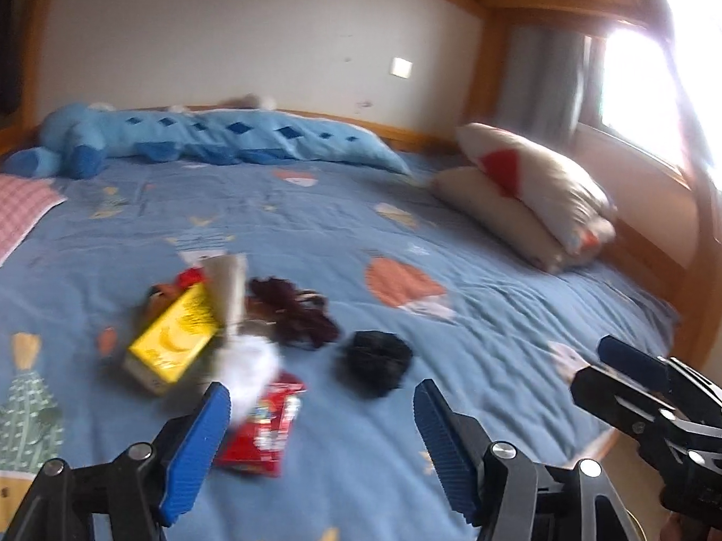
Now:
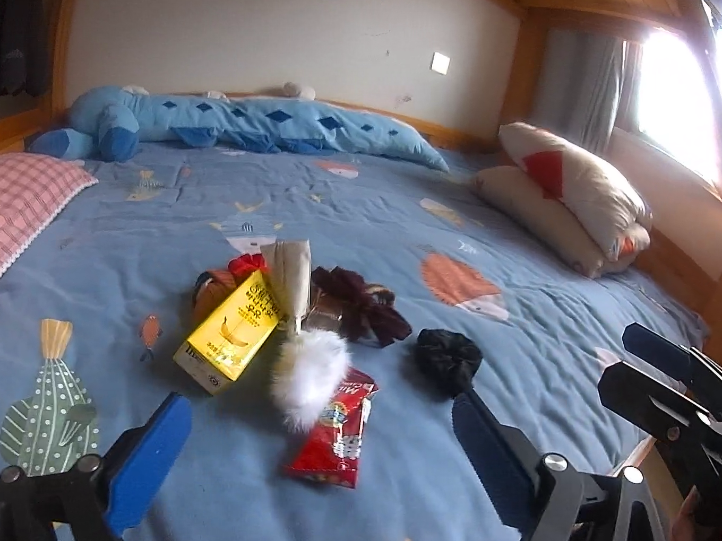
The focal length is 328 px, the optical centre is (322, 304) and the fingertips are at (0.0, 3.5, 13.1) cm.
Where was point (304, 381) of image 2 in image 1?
[229, 382]
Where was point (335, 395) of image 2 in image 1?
[263, 395]
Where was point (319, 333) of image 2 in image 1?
[249, 338]
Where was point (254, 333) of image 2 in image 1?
[191, 340]
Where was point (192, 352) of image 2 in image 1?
[136, 359]
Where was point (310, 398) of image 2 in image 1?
[235, 397]
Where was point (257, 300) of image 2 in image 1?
[197, 310]
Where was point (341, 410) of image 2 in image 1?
[267, 407]
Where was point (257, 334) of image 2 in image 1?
[194, 341]
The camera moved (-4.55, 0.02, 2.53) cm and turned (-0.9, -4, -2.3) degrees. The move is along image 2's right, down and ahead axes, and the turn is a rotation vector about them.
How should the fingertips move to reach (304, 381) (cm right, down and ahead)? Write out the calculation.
Same point in image 1: (229, 382)
Lens distortion: too large to triangulate
Depth by eye ~ 22.2 cm
Right of the camera ~ -1.2 cm
Down from the camera ~ 5.4 cm
Offset = (right, down, depth) - fingertips = (-1.2, 5.4, 22.2) - (0.0, 3.5, 13.1) = (-1.2, 1.9, 9.1) cm
Would closing now pinch that exact spot? no
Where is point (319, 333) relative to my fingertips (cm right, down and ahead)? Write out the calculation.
Same point in image 1: (249, 338)
Lens distortion: small
Without the rotation = (249, 338) rotated by (0.9, 4, 2.3) degrees = (272, 330)
Parallax in x = 272 - 319 = -47 px
Pixels from centre = 272 - 322 = -50 px
Depth = (focal length * move right - pixels from centre * move ahead) / parallax = (328 * (-4.55) - (-50) * 2.53) / (-47) = (-1492.4 - (-126.5)) / (-47) = -1365.9 / (-47) = 29.1 cm
Right of the camera = (x - centre x) * depth / focal length = (319 - 322) * 29.1 / 328 = -0.3 cm
Down from the camera = (y - centre y) * depth / focal length = (333 - 304) * 29.1 / 328 = 2.6 cm
Offset = (right, down, depth) - fingertips = (-0.3, 2.6, 29.1) - (0.0, 3.5, 13.1) = (-0.3, -0.9, 16.0) cm
Would closing now pinch that exact spot? no
